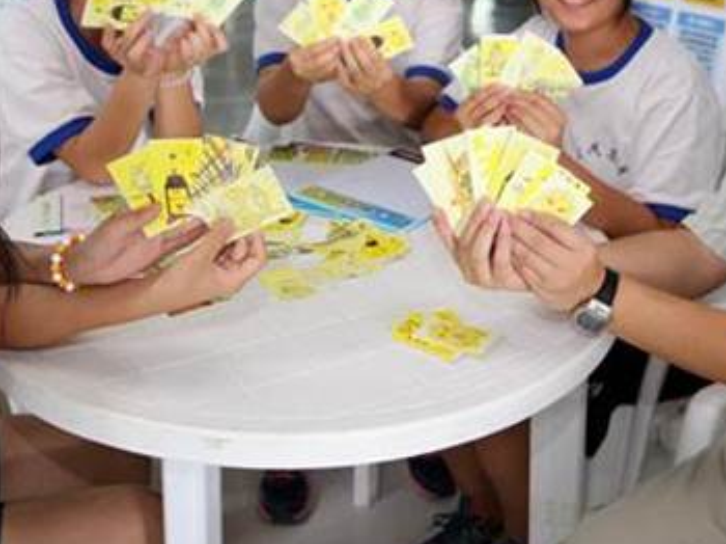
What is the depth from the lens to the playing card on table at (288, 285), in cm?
152.9
